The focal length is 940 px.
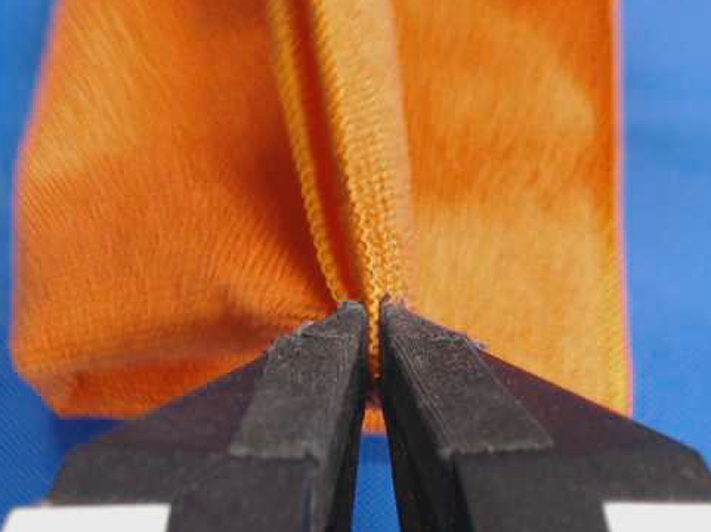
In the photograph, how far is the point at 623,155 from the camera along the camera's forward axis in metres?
0.252

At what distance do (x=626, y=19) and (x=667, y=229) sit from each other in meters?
0.062

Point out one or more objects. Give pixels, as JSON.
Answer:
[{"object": "towel", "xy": [173, 198]}]

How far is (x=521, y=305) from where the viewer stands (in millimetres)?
234

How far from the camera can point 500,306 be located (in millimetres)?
234

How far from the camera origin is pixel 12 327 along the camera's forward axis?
0.245 meters

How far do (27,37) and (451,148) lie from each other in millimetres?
127

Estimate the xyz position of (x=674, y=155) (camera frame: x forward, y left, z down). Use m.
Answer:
(0.251, -0.084, -0.029)

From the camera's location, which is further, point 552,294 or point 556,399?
point 552,294

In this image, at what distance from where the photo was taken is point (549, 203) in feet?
0.797

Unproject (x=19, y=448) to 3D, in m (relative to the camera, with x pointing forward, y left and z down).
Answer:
(0.235, 0.085, 0.046)

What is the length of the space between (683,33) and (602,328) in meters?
0.089

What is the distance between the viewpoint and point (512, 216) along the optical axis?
0.242 m

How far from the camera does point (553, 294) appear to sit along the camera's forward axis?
23.5 centimetres

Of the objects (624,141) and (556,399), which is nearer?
(556,399)

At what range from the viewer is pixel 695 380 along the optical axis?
0.766 feet

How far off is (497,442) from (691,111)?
19.6 cm

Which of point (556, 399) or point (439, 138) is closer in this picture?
point (556, 399)
